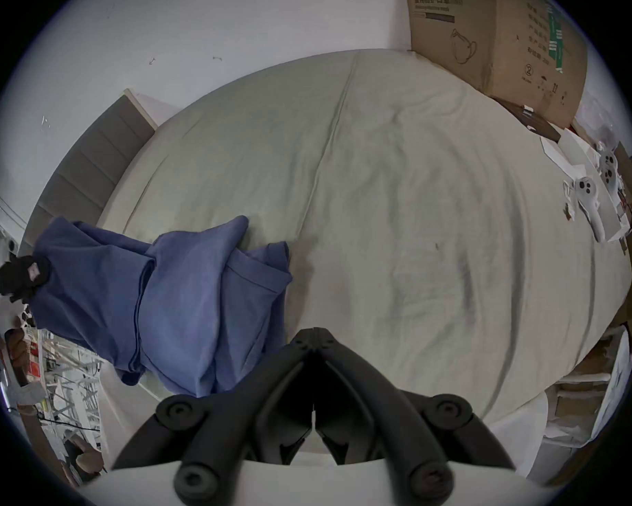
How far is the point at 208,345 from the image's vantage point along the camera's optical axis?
14.8cm

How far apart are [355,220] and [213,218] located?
183 mm

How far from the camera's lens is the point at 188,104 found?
0.730 m

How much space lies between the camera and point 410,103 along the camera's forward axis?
258 mm

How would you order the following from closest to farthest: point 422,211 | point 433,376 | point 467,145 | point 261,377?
point 261,377, point 433,376, point 422,211, point 467,145

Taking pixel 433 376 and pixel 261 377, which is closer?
pixel 261 377

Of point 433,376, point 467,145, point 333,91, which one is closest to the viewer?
point 433,376

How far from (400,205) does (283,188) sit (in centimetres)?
13.5

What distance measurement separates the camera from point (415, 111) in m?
0.245

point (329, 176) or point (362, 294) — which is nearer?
point (362, 294)

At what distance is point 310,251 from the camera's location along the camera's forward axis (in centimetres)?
18.3

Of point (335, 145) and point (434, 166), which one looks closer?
point (434, 166)

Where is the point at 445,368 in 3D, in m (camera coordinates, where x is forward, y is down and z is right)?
(0.116, 0.092, 0.104)

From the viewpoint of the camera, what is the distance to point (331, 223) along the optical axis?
0.190 meters

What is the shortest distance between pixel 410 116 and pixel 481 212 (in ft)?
0.637

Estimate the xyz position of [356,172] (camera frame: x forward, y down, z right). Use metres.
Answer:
(0.210, -0.093, 0.047)

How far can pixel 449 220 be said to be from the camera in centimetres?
16.3

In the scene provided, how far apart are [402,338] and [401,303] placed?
0.028 meters

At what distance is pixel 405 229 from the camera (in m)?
0.171

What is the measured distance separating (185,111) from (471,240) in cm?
116.1

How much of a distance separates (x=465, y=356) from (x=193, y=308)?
9.80 inches

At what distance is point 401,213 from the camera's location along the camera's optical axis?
0.585ft

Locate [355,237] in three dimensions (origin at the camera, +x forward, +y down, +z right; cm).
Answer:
(17.8, -1.4, 3.6)
